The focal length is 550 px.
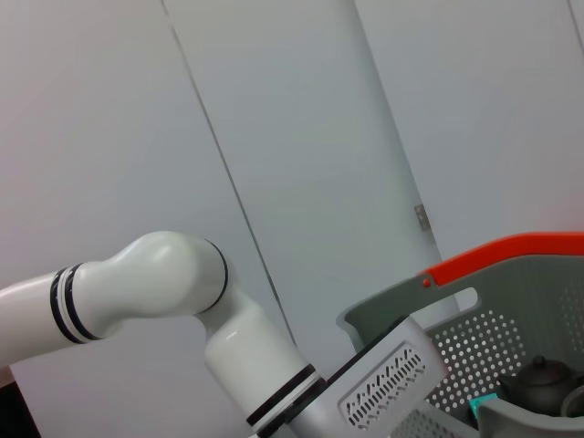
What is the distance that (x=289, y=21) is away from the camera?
0.79 meters

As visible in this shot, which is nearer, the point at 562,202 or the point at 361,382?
the point at 361,382

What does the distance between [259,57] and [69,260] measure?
390mm

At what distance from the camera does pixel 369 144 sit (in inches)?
32.62

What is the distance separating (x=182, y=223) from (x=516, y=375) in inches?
18.75

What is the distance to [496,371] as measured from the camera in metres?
0.63

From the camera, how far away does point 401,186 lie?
2.771ft

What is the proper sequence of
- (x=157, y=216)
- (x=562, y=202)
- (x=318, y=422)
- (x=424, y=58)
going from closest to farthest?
1. (x=318, y=422)
2. (x=562, y=202)
3. (x=424, y=58)
4. (x=157, y=216)

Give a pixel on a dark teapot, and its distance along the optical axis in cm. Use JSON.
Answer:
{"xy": [539, 383], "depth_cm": 58.7}

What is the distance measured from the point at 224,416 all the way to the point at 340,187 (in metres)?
0.39

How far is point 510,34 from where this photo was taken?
1.819 feet

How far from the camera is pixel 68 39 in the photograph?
742 millimetres

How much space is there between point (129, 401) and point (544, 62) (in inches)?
27.44

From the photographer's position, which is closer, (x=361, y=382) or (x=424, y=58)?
(x=361, y=382)

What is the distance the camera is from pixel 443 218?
0.80m

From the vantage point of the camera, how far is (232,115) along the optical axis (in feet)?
2.59

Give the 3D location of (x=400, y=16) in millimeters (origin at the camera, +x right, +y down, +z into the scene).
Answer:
(129, -259, 701)

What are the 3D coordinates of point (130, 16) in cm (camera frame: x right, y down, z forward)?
(-22.6, -27.7, 75.2)
